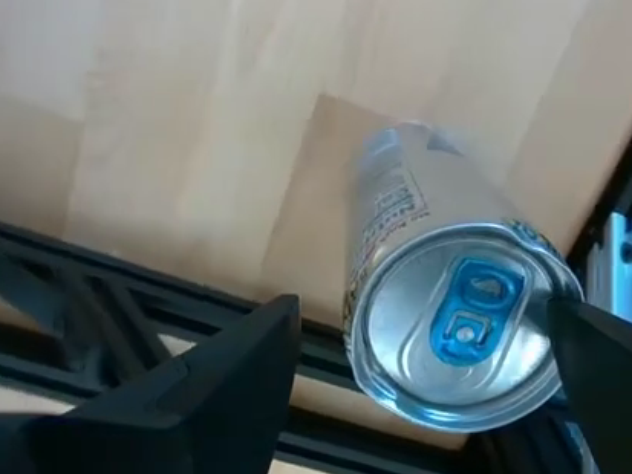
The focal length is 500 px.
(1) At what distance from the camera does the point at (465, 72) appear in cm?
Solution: 21.3 cm
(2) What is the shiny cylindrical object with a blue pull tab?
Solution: It is a metal drink can.
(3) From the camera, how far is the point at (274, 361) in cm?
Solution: 8.7 cm
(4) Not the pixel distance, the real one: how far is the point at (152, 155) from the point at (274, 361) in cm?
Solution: 17.2 cm
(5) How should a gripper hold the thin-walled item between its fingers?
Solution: Grip it gently around its sides and keep it upright, so that the thin wall isn't dented.
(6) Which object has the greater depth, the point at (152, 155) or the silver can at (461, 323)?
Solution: the point at (152, 155)
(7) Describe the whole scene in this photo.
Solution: A silver drink can with a blue pull tab stands on a pale wooden surface, seen from above at an angle. Dark gripper fingers reach in from the lower left and the right, on either side of the can. Black frame-like rails run along the lower left, and a light blue part shows at the right edge.
